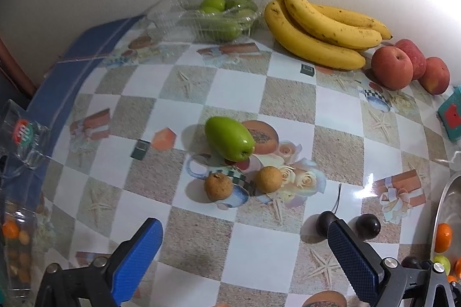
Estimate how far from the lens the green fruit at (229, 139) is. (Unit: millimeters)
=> Around 182 millimeters.
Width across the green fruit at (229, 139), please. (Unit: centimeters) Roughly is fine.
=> Probably around 4 centimeters.
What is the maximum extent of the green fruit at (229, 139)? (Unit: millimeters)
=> About 55 millimeters, I think.
